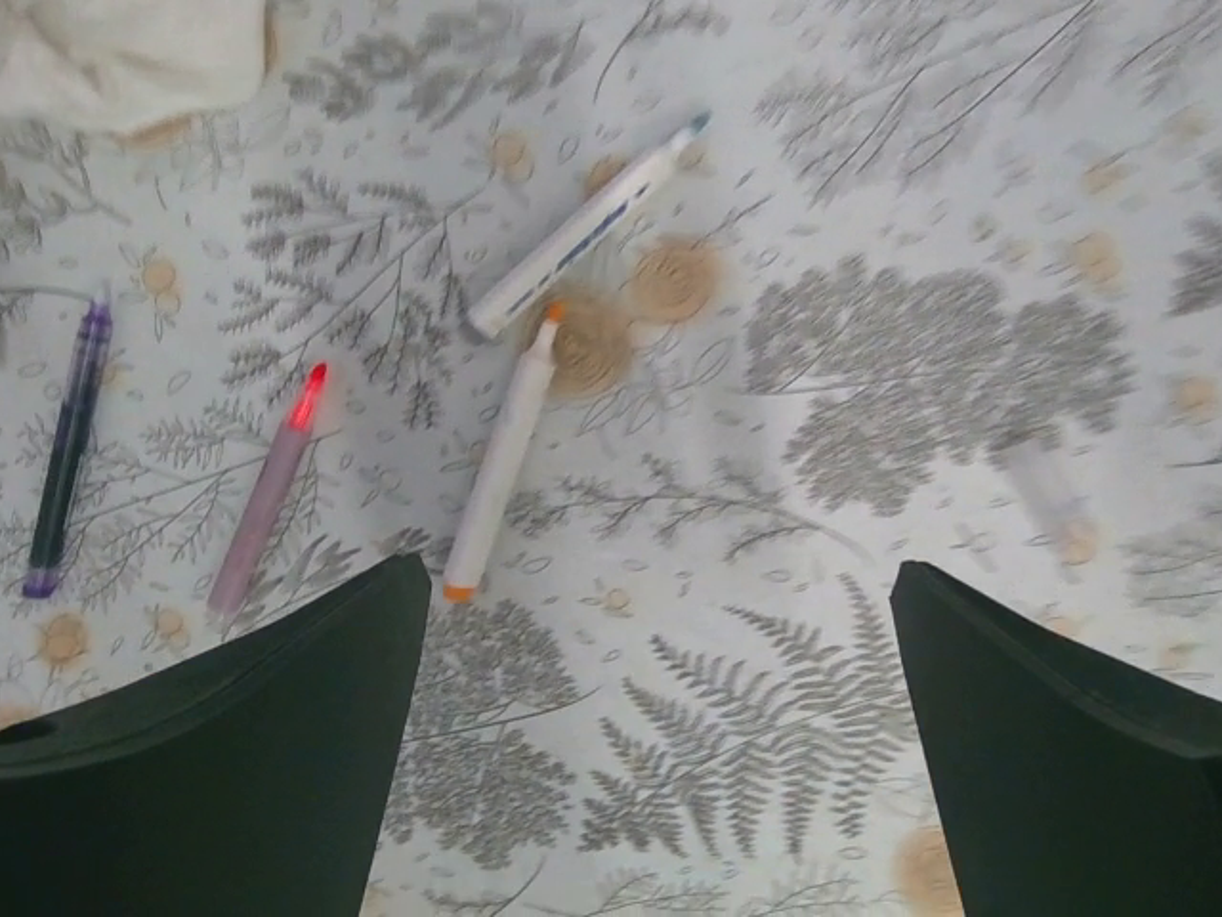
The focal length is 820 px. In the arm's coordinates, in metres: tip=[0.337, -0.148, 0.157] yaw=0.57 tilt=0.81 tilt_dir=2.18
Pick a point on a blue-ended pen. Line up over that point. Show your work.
Blue-ended pen: pixel (73, 428)
Spot straight below the gripper: (688, 492)
Error right in the image ≈ -0.229 m
Error up in the image ≈ 0.023 m
Image right, in the arm's axes = (cos(yaw), sin(yaw)) = (cos(0.57), sin(0.57)) = (0.842, 0.540)
Image up, in the arm's axes = (-sin(yaw), cos(yaw)) = (-0.540, 0.842)
Move = error right × image right + error up × image up = -0.229 × (0.842, 0.540) + 0.023 × (-0.540, 0.842) = (-0.205, -0.104) m
Target = tip + move = (0.337, -0.148) + (-0.205, -0.104) = (0.132, -0.252) m
Length of the move = √((-0.205)² + (-0.104)²) = 0.230 m
Already lined up (within 0.02 m)? 0.230 ≥ 0.02, so no
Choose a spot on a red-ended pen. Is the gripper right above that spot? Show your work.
Red-ended pen: pixel (230, 583)
Spot straight below the gripper: (688, 492)
Error right in the image ≈ -0.167 m
Error up in the image ≈ -0.033 m
Image right, in the arm's axes = (cos(yaw), sin(yaw)) = (cos(0.57), sin(0.57)) = (0.842, 0.540)
Image up, in the arm's axes = (-sin(yaw), cos(yaw)) = (-0.540, 0.842)
Move = error right × image right + error up × image up = -0.167 × (0.842, 0.540) + (-0.033) × (-0.540, 0.842) = (-0.123, -0.118) m
Target = tip + move = (0.337, -0.148) + (-0.123, -0.118) = (0.214, -0.266) m
Length of the move = √((-0.123)² + (-0.118)²) = 0.170 m
Lined up (within 0.02 m)? 0.170 ≥ 0.02, so no
